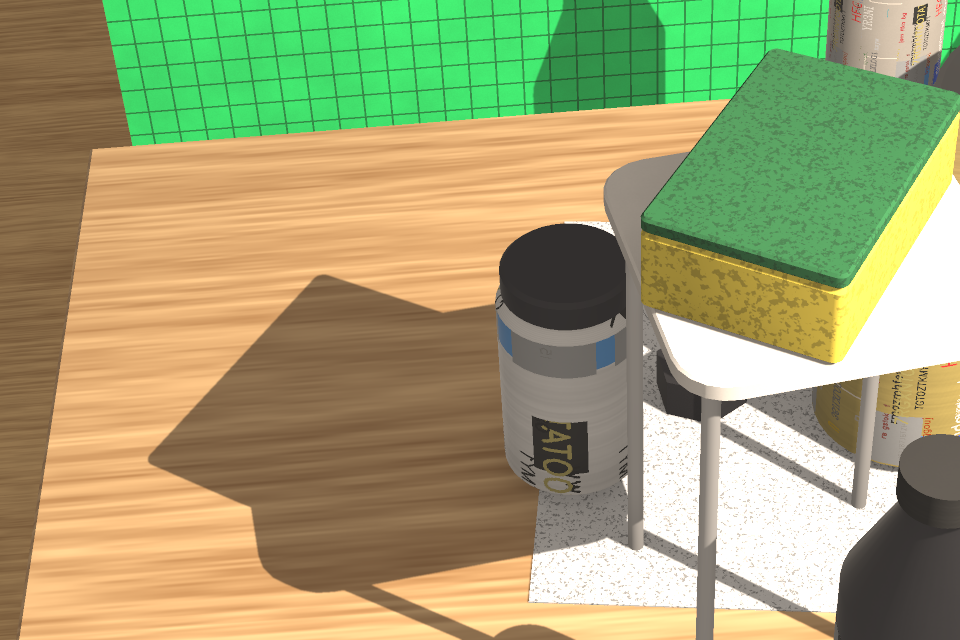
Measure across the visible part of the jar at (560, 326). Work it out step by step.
Physical size: about 12.3 cm
Edges: (559, 224), (562, 494)
Apparent size = sqrt((562 - 559)^2 + (494 - 224)^2) = 270 px
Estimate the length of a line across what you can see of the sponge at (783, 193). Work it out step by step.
Physical size: about 8.9 cm
Edges: (682, 162), (918, 235)
Apparent size = sqrt((918 - 682)^2 + (235 - 162)^2) = 247 px
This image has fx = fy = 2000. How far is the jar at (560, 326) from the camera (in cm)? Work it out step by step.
Distance = focal length * physical size / apparent size = 2000 * 12.3 / 270 = 91.1 cm
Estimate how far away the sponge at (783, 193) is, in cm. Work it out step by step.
Distance = focal length * physical size / apparent size = 2000 * 8.9 / 247 = 72.1 cm
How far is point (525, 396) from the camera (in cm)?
86.4
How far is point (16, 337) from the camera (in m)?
2.405
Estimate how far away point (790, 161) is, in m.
0.685
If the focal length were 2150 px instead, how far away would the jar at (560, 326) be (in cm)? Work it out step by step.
Distance = focal length * physical size / apparent size = 2150 * 12.3 / 270 = 97.9 cm
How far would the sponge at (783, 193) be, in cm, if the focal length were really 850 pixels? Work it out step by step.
Distance = focal length * physical size / apparent size = 850 * 8.9 / 247 = 30.6 cm
